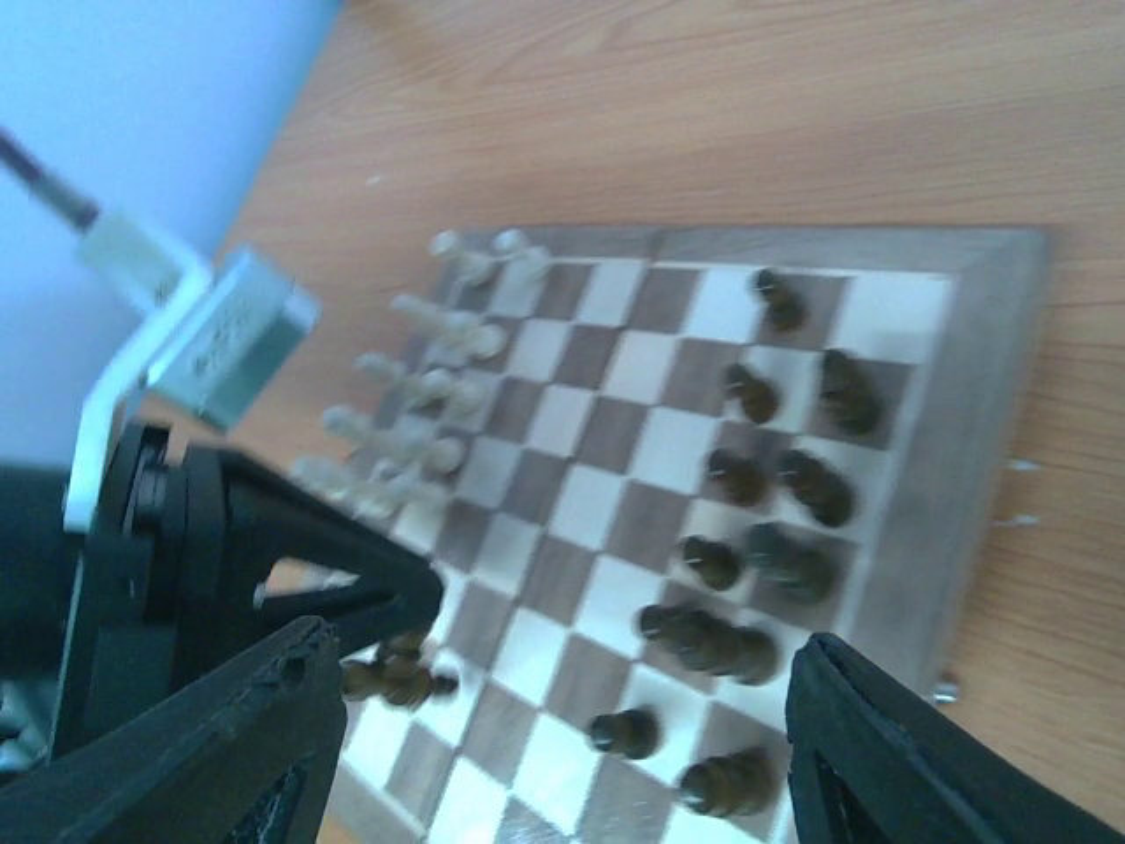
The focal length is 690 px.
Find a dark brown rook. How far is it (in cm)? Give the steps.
Position in the image: (849, 400)
Endpoints: (824, 405), (867, 379)
Span in pixels = √((867 − 824)² + (405 − 379)²) = 50 px
Real span ≈ 1.5 cm
Depth = focal length × real span ÷ span in pixels = 690 × 1.5 ÷ 50 = 20.7 cm
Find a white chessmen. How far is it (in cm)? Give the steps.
Position in the image: (475, 268)
Endpoints: (433, 241), (487, 277)
Span in pixels = √((487 − 433)² + (277 − 241)²) = 65 px
Real span ≈ 3.3 cm
Depth = focal length × real span ÷ span in pixels = 690 × 3.3 ÷ 65 = 35.0 cm
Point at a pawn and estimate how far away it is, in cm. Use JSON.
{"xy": [630, 734], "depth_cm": 21.2}
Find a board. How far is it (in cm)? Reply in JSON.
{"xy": [580, 487], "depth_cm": 27.9}
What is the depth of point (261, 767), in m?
0.07
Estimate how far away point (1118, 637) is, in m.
0.19
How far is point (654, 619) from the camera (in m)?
0.21
